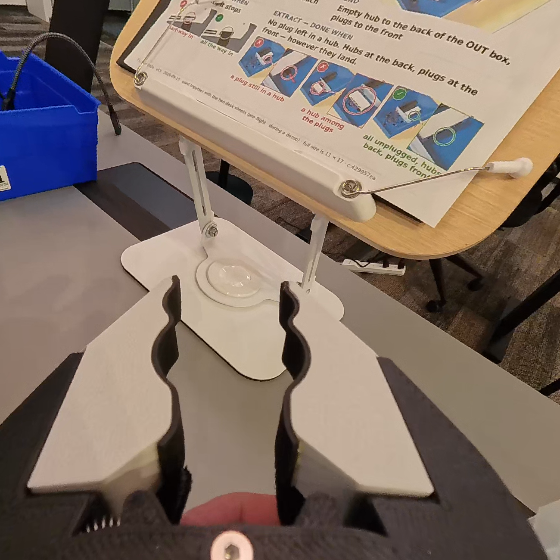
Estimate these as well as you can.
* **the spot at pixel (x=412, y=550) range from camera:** 5 centimetres
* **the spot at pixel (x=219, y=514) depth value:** 21 centimetres
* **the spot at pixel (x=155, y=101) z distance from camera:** 28 centimetres
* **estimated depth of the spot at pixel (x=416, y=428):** 8 centimetres
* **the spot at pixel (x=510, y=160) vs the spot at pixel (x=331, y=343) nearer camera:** The spot at pixel (x=331, y=343)
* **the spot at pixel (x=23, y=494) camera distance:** 5 centimetres
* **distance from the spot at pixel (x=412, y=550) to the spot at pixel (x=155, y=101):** 31 centimetres
